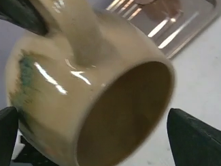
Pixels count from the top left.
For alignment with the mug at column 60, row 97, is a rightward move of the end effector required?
no
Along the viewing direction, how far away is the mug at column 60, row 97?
5.3 inches
